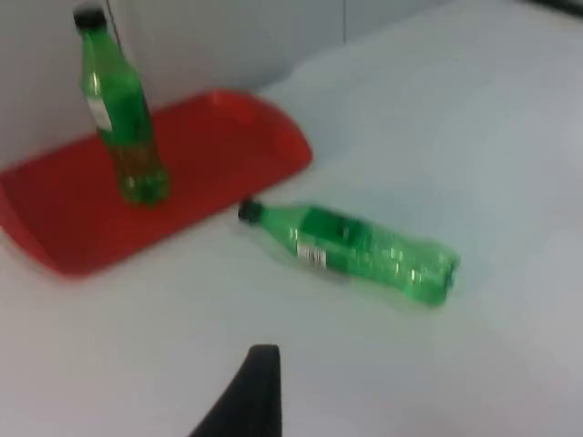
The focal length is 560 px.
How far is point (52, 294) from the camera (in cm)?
58.6
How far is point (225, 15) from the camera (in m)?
0.816
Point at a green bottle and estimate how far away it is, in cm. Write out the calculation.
Pixel: (334, 241)
Edges: (240, 207), (451, 280)
Apparent size = √((451 − 240)² + (280 − 207)²) = 223 px
Physical size ≈ 24.1 cm
Distance from the camera = focal length × physical size ÷ apparent size = 560 × 24.1 ÷ 223 = 60.5 cm
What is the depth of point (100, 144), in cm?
78.0
